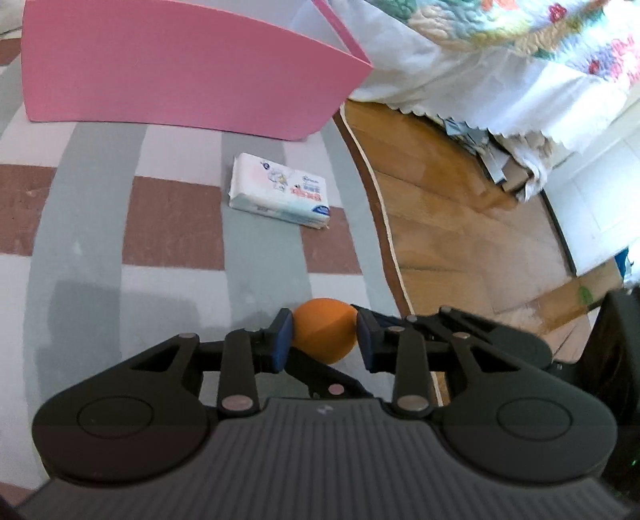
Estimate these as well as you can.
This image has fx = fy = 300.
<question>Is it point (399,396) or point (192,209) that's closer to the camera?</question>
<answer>point (399,396)</answer>
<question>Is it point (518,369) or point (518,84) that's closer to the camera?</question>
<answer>point (518,369)</answer>
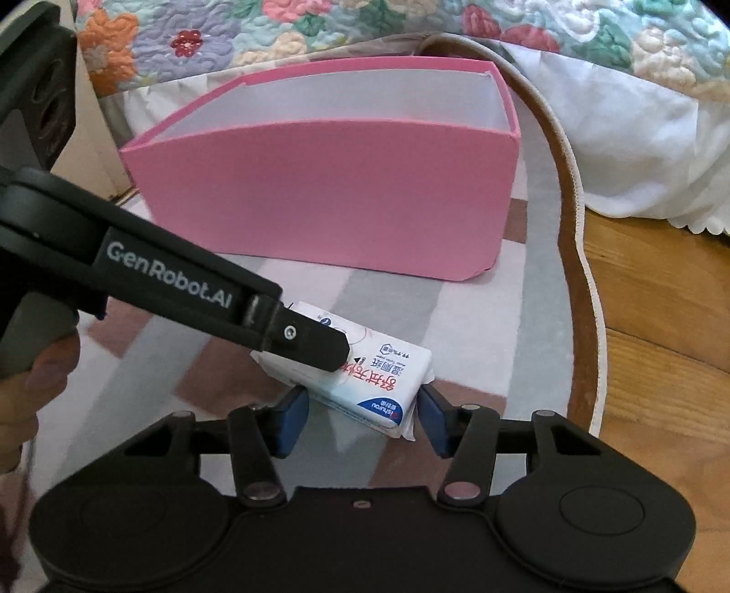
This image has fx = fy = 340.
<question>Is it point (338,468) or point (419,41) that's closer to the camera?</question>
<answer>point (338,468)</answer>
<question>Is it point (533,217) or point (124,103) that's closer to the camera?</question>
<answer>point (533,217)</answer>
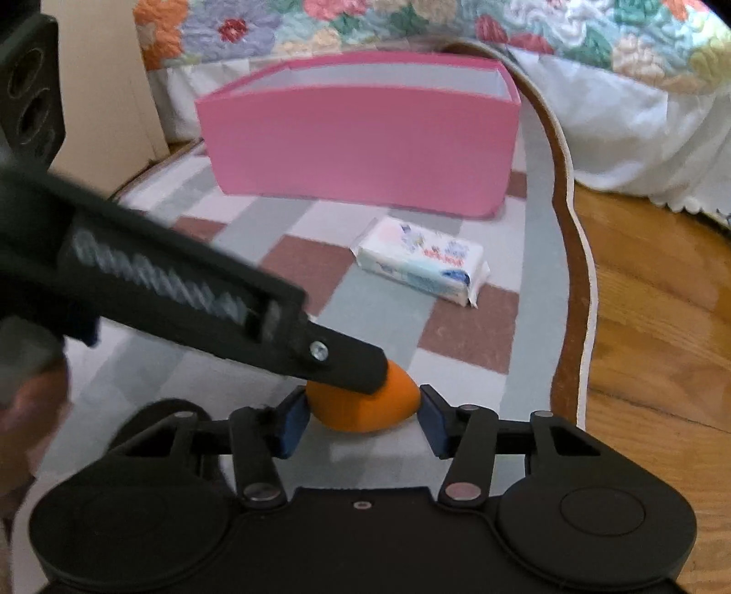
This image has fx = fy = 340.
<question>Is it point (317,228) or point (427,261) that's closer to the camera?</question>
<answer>point (427,261)</answer>
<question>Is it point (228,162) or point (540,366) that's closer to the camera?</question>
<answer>point (540,366)</answer>
